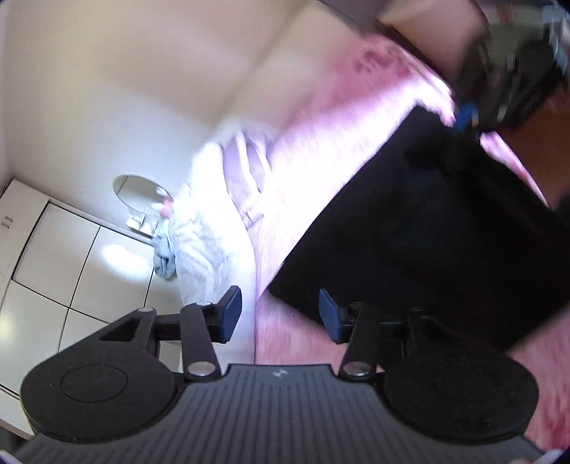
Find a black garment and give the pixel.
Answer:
(428, 243)

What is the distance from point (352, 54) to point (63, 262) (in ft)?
8.111

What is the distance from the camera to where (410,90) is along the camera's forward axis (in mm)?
535

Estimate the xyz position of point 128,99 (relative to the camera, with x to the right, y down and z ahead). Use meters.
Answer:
(-0.887, -0.763, 1.222)

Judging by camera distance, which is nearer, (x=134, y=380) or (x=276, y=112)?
(x=134, y=380)

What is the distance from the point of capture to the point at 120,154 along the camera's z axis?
5.055 feet

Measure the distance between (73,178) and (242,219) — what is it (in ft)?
5.444

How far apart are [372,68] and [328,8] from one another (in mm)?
389

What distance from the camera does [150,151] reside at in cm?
155.0

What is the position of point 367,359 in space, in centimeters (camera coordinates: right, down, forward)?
(2.3, 3.4, 6.3)

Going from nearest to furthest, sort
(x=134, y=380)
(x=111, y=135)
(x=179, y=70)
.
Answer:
(x=134, y=380) < (x=179, y=70) < (x=111, y=135)

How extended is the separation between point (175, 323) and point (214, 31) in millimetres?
1346

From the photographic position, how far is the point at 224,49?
41.67 inches

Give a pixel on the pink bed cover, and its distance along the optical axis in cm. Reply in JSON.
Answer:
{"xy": [321, 161], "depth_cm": 80.4}

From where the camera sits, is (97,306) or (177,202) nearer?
(177,202)

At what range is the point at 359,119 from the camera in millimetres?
689

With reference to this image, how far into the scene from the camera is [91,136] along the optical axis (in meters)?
1.387

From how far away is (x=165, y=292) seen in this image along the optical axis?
7.159 ft

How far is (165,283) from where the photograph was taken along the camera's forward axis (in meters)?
2.209
